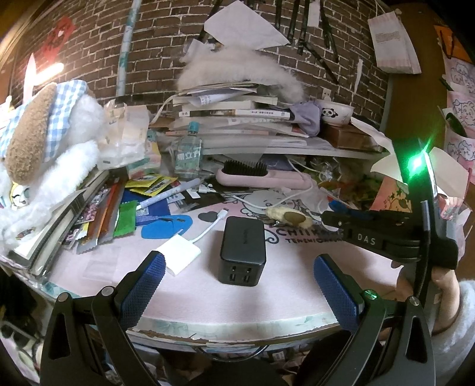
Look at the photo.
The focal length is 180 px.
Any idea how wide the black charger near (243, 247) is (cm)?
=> 4.1 centimeters
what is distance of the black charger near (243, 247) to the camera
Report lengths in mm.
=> 166 millimeters
